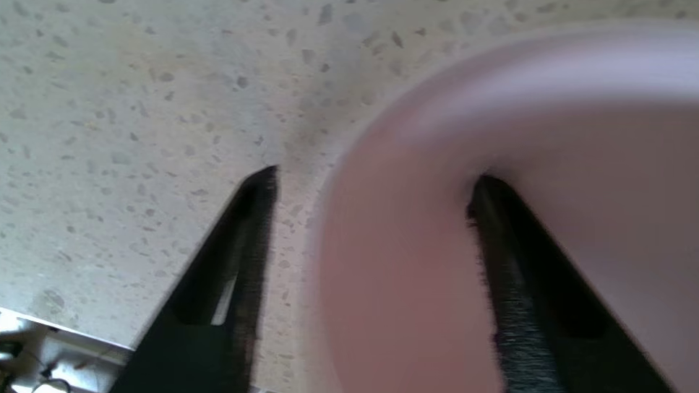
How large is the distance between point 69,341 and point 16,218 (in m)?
1.219

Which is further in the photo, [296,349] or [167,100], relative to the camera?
[296,349]

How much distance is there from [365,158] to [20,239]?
0.368 ft

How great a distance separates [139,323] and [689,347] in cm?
18.0

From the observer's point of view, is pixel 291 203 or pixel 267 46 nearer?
pixel 267 46

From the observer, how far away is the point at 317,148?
124mm

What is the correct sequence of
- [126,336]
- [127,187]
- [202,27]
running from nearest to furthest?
[202,27] → [127,187] → [126,336]

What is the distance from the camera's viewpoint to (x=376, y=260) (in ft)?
0.468

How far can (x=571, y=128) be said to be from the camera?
0.391ft

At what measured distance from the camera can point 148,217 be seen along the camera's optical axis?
5.41 inches

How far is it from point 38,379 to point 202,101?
145.2 cm

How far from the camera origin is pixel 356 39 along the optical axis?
10.7cm

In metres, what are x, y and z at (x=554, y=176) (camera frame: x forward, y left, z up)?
(0.128, -0.054, 0.005)

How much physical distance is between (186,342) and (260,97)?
0.202 feet

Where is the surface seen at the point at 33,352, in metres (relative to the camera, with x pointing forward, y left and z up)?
(1.151, 0.814, -0.403)

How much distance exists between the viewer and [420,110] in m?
0.120

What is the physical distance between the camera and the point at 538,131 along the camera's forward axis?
121 millimetres

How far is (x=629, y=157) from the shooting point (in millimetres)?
121

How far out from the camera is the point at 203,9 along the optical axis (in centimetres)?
10.3

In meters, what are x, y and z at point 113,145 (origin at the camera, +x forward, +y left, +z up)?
(0.123, 0.063, 0.014)

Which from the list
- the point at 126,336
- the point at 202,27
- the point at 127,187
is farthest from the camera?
the point at 126,336

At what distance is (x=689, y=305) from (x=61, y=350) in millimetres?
1363
